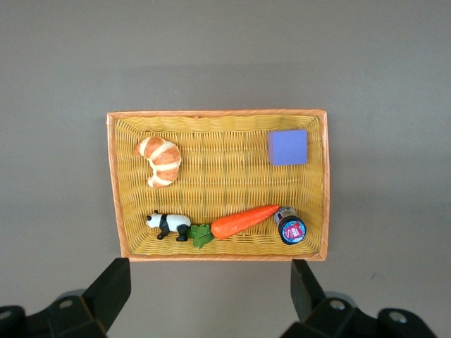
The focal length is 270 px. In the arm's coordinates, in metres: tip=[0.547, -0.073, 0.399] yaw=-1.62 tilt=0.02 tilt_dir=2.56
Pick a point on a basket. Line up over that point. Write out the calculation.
Basket: at (227, 176)
Going straight down, the gripper lands at: (225, 181)
Gap right in the picture ≈ 0.006 m
Gap up in the picture ≈ 0.010 m
Picture right, in the arm's axes = (cos(yaw), sin(yaw)) = (cos(-1.62), sin(-1.62)) = (-0.049, -0.999)
Picture up, in the arm's axes = (-sin(yaw), cos(yaw)) = (0.999, -0.049)
Move = gap right × picture right + gap up × picture up = 0.006 × (-0.049, -0.999) + 0.010 × (0.999, -0.049) = (0.010, -0.006) m
Target = tip + move = (0.547, -0.073) + (0.010, -0.006) = (0.557, -0.079) m
Length of the move = √(0.010² + (-0.006)²) = 0.012 m
Already lined up (within 0.02 m)? 0.012 < 0.02, so yes
